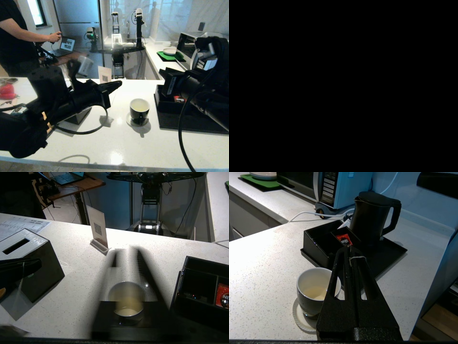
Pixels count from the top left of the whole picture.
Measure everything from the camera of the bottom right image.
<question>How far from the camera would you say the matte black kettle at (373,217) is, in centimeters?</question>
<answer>51.2 centimeters.</answer>
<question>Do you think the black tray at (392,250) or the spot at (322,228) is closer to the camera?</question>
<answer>The spot at (322,228).</answer>
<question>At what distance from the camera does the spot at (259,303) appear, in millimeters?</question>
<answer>359 millimeters.</answer>
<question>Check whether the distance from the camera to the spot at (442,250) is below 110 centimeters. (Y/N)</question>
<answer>Y.</answer>
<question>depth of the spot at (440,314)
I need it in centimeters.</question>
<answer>142.2 centimeters.</answer>
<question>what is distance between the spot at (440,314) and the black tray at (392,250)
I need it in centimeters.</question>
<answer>117.1 centimeters.</answer>
